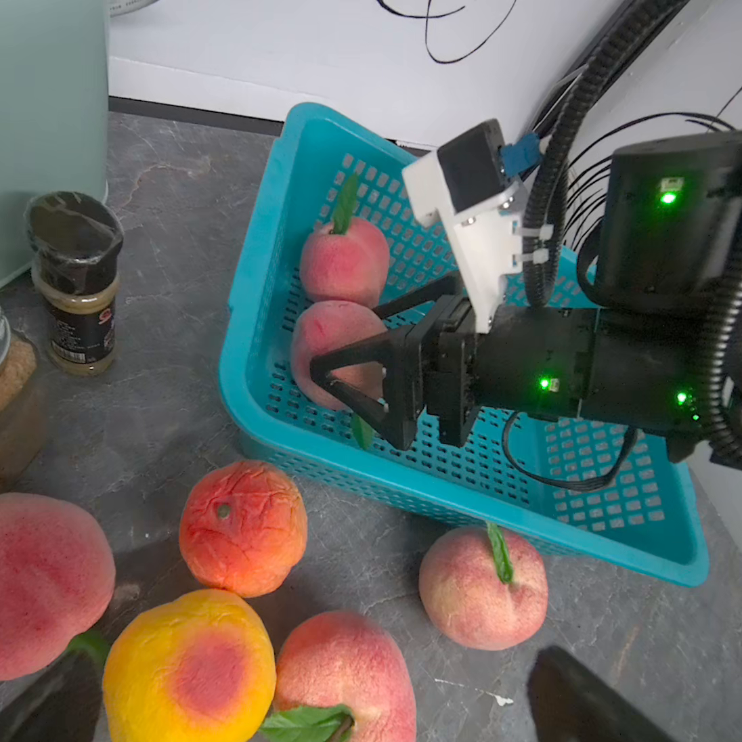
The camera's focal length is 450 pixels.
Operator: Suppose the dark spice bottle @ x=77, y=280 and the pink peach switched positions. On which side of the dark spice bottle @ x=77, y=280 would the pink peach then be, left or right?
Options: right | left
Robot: left
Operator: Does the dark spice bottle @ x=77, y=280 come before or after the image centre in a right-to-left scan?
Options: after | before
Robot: after
